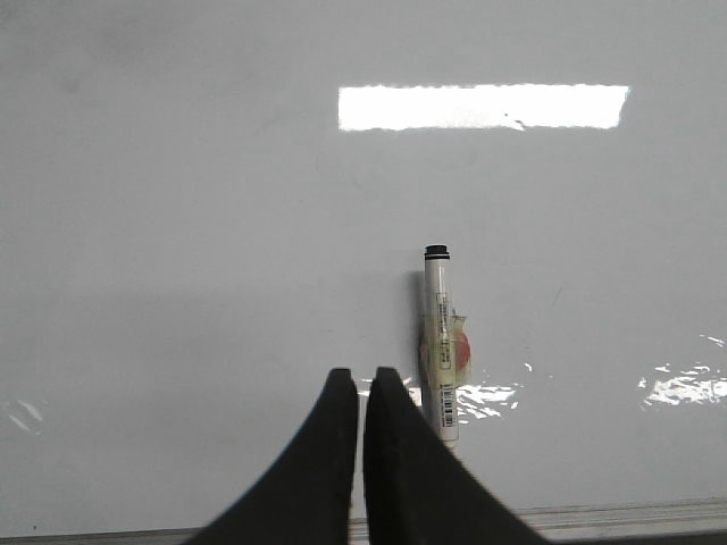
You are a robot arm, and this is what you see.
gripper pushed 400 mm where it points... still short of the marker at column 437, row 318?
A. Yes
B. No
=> B
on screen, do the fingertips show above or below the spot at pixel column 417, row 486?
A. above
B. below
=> A
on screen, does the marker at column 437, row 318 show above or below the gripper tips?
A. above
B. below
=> A
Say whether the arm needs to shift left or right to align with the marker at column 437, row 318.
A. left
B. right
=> B
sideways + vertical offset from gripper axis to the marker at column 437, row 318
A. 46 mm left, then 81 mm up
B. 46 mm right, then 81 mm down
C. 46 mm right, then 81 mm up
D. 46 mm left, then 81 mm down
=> B
